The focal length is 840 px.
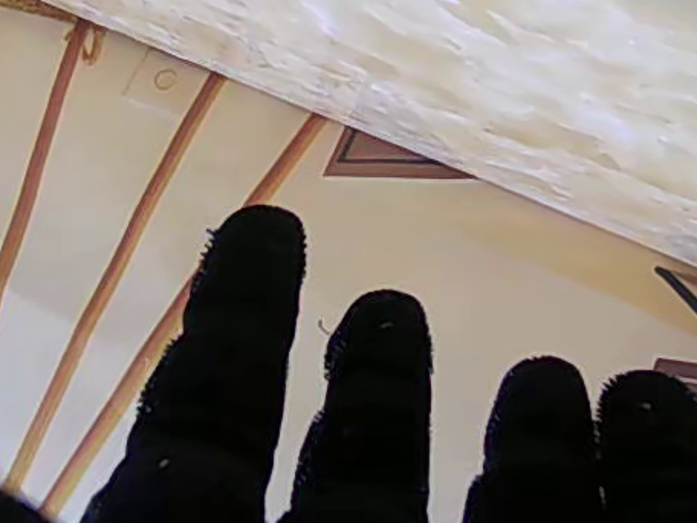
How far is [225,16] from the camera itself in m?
0.365

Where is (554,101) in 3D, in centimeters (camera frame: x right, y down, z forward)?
(7.1, -5.6, 29.0)

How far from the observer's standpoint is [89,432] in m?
0.493

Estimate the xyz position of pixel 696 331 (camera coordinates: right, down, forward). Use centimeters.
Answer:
(19.7, 3.8, 49.1)

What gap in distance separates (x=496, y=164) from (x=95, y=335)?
0.258 metres

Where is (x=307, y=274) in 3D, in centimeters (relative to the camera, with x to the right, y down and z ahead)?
(-2.5, 0.7, 49.8)

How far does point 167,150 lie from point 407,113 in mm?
185

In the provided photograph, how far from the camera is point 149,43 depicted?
51.9 cm

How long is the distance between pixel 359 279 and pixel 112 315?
0.497ft

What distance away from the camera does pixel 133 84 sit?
52.9 centimetres

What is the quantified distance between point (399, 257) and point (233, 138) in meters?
0.127

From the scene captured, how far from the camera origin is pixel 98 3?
44.8cm

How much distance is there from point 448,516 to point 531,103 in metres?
0.265

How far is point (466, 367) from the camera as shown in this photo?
0.487 metres

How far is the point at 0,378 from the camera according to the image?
502 mm

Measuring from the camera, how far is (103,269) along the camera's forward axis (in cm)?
51.0

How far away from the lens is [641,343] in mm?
489

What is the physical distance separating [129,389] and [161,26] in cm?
21.1
